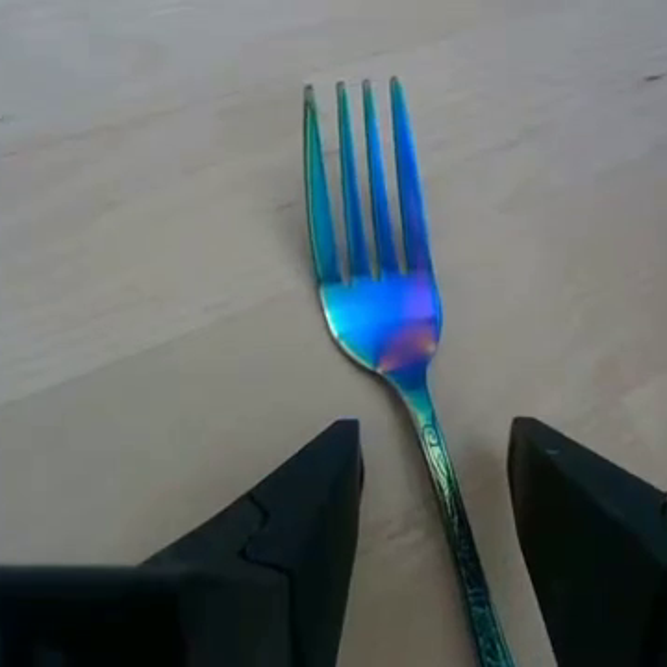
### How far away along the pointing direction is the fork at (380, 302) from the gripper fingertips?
0.006 m.

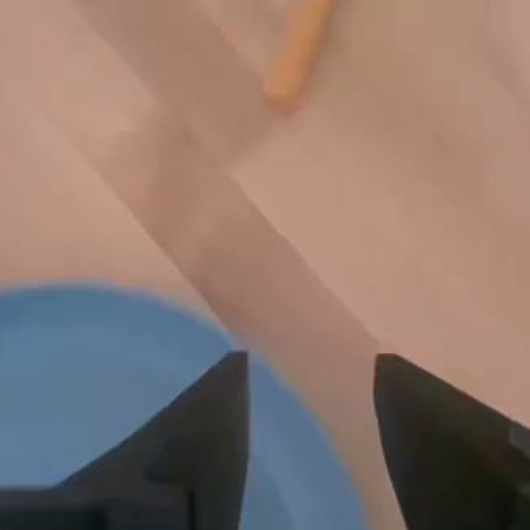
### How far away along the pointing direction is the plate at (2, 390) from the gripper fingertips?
0.105 m.

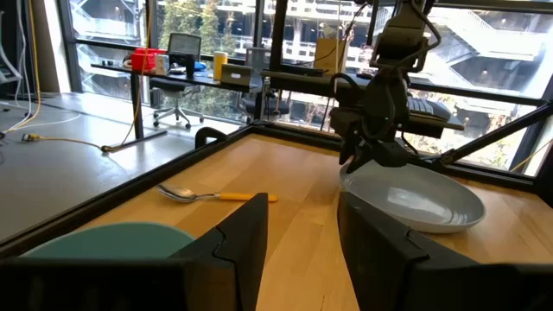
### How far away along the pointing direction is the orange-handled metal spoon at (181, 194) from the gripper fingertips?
0.299 m.

